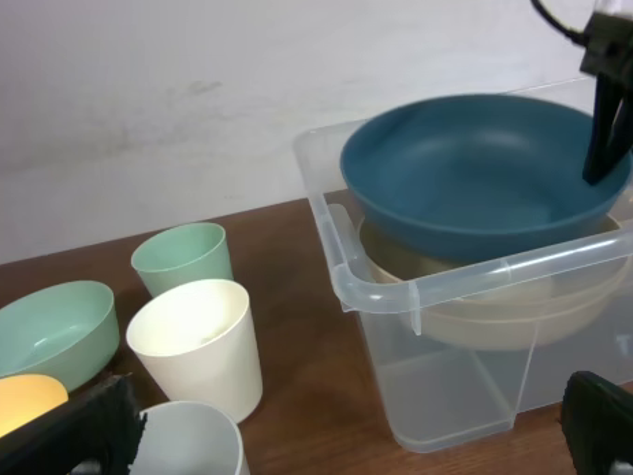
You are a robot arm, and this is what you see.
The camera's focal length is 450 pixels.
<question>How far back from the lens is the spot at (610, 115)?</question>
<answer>288 millimetres</answer>
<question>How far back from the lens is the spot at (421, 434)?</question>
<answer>259 millimetres</answer>
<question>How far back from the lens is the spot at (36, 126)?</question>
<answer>554 millimetres</answer>
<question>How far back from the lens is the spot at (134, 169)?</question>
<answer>589 millimetres</answer>
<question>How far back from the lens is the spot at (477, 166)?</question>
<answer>365 millimetres</answer>
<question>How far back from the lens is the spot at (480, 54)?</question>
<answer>572 millimetres</answer>
